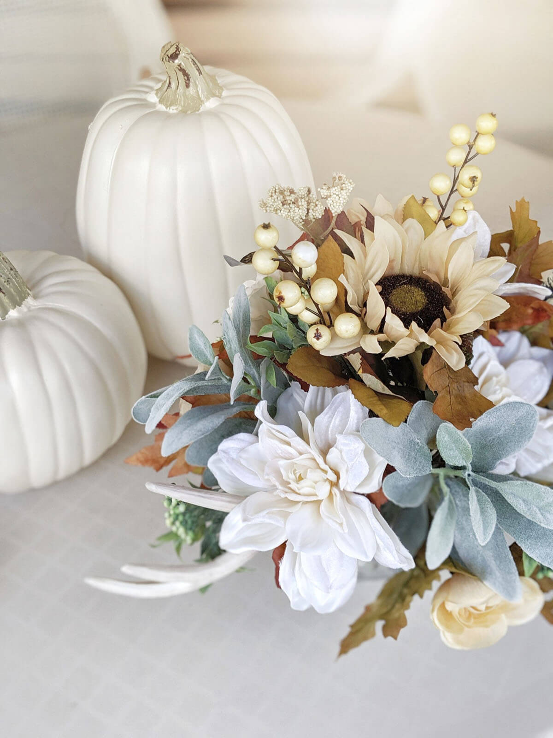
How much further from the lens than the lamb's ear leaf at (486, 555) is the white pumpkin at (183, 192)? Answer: 20.5cm
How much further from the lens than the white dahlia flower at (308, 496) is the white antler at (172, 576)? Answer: 14.2cm
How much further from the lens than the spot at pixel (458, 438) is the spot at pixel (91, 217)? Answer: 31.0cm
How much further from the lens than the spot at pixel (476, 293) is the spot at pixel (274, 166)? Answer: 28.5cm
